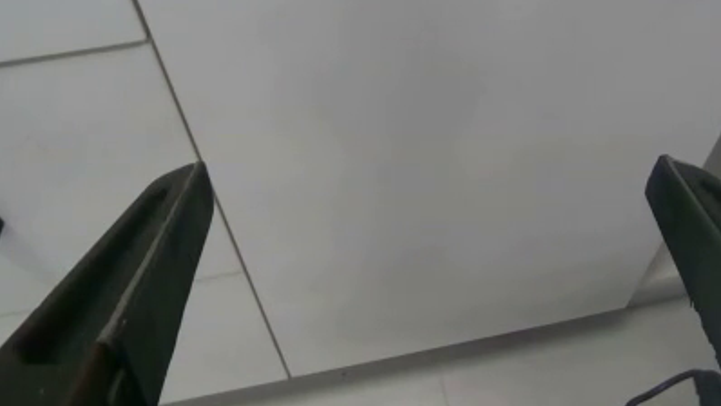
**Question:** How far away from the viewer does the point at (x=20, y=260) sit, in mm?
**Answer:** roughly 421 millimetres

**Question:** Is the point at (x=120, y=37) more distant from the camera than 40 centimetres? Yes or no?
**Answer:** no

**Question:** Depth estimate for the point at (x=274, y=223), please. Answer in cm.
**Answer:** roughly 43.5 centimetres

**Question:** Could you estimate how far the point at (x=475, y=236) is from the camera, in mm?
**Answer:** roughly 502 millimetres

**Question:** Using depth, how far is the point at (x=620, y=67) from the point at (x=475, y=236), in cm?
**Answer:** roughly 18.3 centimetres

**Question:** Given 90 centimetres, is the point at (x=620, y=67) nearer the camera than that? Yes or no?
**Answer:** yes

